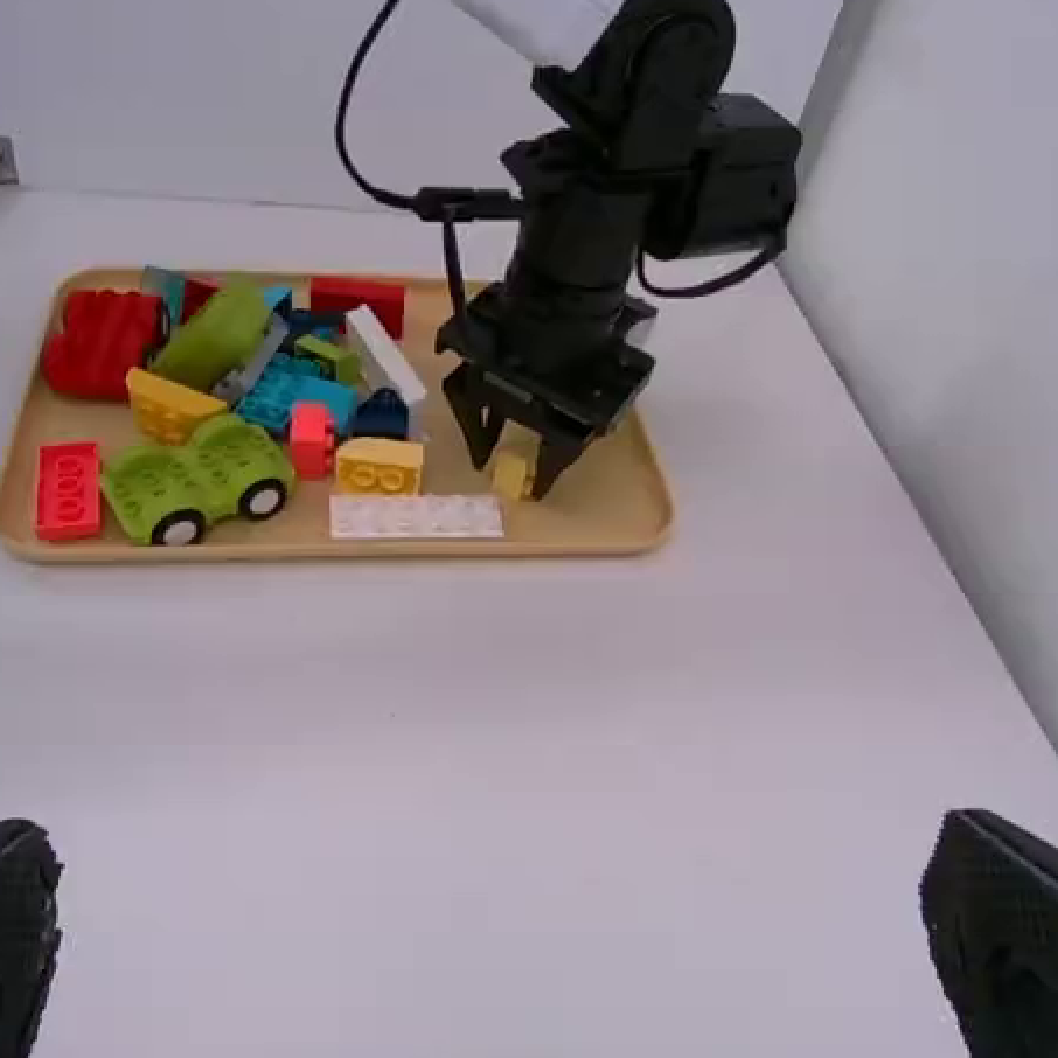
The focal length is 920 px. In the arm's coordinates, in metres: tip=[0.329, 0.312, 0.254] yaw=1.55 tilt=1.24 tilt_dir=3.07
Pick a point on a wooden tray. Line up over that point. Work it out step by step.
Wooden tray: pixel (164, 557)
Spot straight below the gripper: below the image
Gap right in the image ≈ -0.133 m
Gap up in the image ≈ 0.284 m
Image right, in the arm's axes = (cos(yaw), sin(yaw)) = (cos(1.55), sin(1.55)) = (0.021, 1.000)
Image up, in the arm's axes = (-sin(yaw), cos(yaw)) = (-1.000, 0.021)
Move = gap right * image right + gap up * image up = -0.133 * (0.021, 1.000) + 0.284 * (-1.000, 0.021) = (-0.287, -0.127) m
Target = tip + move = (0.329, 0.312) + (-0.287, -0.127) = (0.042, 0.185) m
Distance to move = sqrt((-0.287)^2 + (-0.127)^2) = 0.314 m
Lined up already (within 0.02 m)? 0.314 >= 0.02, so no
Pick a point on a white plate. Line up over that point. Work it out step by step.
White plate: pixel (414, 519)
Spot straight below the gripper: below the image
Gap right in the image ≈ -0.006 m
Gap up in the image ≈ 0.324 m
Image right, in the arm's axes = (cos(yaw), sin(yaw)) = (cos(1.55), sin(1.55)) = (0.021, 1.000)
Image up, in the arm's axes = (-sin(yaw), cos(yaw)) = (-1.000, 0.021)
Move = gap right * image right + gap up * image up = -0.006 * (0.021, 1.000) + 0.324 * (-1.000, 0.021) = (-0.324, 0.001) m
Target = tip + move = (0.329, 0.312) + (-0.324, 0.001) = (0.005, 0.313) m
Distance to move = sqrt((-0.324)^2 + 0.001^2) = 0.324 m
Lined up already (within 0.02 m)? 0.324 >= 0.02, so no
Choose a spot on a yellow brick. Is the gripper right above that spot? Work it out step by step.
Yellow brick: pixel (377, 465)
Spot straight below the gripper: below the image
Gap right in the image ≈ -0.029 m
Gap up in the image ≈ 0.350 m
Image right, in the arm's axes = (cos(yaw), sin(yaw)) = (cos(1.55), sin(1.55)) = (0.021, 1.000)
Image up, in the arm's axes = (-sin(yaw), cos(yaw)) = (-1.000, 0.021)
Move = gap right * image right + gap up * image up = -0.029 * (0.021, 1.000) + 0.350 * (-1.000, 0.021) = (-0.351, -0.022) m
Target = tip + move = (0.329, 0.312) + (-0.351, -0.022) = (-0.022, 0.290) m
Distance to move = sqrt((-0.351)^2 + (-0.022)^2) = 0.352 m
Lined up (within 0.02 m)? 0.352 >= 0.02, so no
